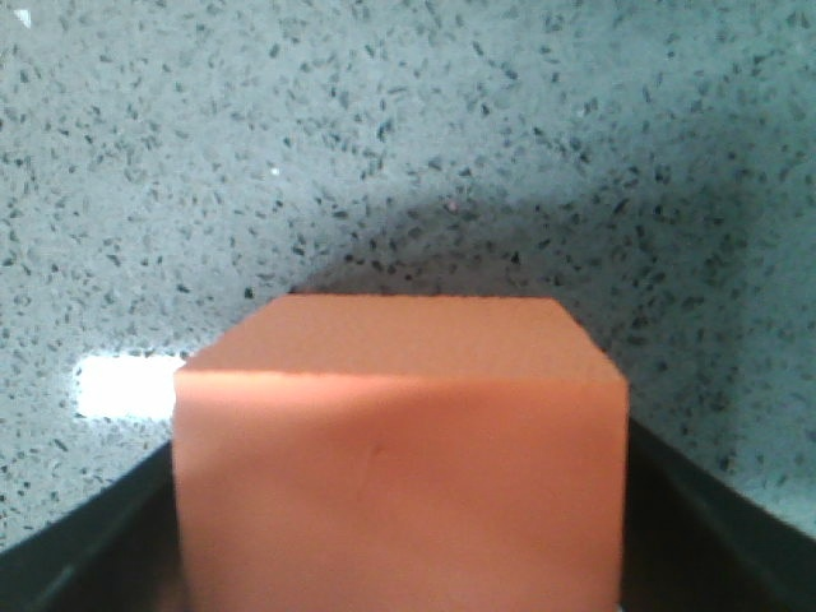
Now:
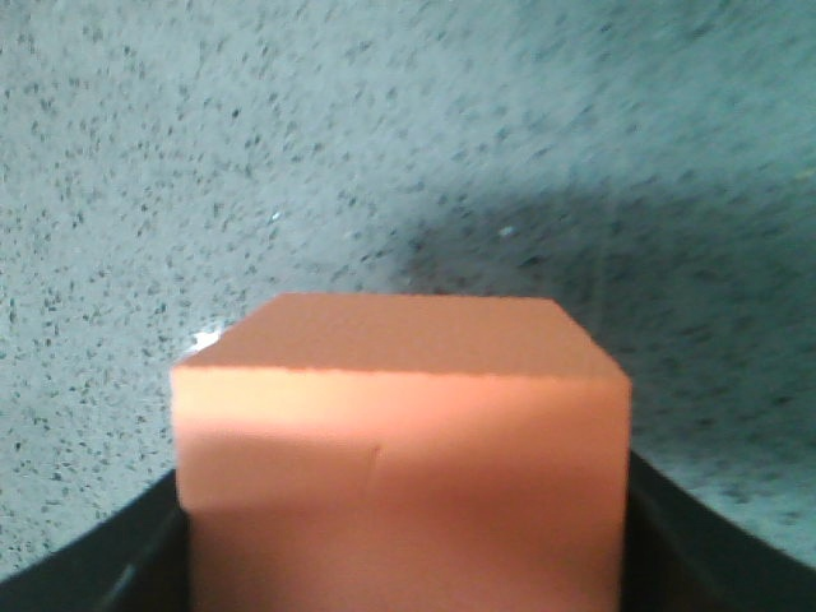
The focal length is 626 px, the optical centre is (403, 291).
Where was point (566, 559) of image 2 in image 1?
on the gripper
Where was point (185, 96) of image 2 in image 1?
out of view
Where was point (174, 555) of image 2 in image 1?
on the gripper
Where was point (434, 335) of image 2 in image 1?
moved
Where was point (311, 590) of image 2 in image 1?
on the gripper
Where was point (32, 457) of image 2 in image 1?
out of view
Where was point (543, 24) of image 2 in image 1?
out of view
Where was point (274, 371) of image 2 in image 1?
moved
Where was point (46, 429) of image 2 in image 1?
out of view
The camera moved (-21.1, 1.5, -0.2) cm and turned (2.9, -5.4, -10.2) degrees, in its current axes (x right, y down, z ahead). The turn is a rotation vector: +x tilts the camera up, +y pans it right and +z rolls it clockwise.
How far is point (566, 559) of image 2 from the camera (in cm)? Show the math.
In image 1: it moves with the camera, so can't triangulate
Depth ~ 7.0 cm
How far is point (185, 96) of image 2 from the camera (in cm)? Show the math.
In image 1: out of view, so can't triangulate
Depth ~ 18.6 cm
